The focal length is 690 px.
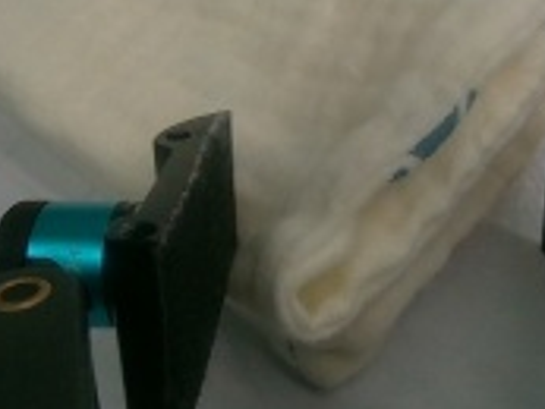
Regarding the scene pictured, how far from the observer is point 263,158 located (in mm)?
101

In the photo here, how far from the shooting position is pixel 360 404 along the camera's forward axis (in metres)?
0.101

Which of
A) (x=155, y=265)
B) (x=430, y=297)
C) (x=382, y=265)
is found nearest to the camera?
(x=155, y=265)

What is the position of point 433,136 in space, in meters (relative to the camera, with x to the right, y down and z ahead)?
(0.021, -0.009, 0.087)

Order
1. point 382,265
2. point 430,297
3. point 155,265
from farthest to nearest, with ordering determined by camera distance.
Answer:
point 430,297 > point 382,265 > point 155,265

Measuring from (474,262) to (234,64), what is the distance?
0.161 ft

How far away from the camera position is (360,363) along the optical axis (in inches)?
4.00

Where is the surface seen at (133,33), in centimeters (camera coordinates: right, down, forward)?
(-2.4, -3.0, 12.1)

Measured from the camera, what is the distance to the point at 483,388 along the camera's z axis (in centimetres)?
9.9

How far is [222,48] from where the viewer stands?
11.3cm

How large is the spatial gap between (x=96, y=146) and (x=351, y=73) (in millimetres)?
42

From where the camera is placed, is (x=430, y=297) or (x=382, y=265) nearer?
(x=382, y=265)

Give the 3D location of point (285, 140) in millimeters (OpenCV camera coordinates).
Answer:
(2, -10, 102)

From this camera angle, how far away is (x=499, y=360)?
3.93 inches

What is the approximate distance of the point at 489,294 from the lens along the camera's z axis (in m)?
0.104

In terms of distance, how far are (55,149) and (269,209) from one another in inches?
1.75

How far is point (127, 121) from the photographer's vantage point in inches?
4.29

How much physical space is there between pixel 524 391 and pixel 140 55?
0.081 meters

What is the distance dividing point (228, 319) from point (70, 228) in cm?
4.1

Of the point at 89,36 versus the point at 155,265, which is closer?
the point at 155,265

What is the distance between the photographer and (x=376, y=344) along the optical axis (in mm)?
102
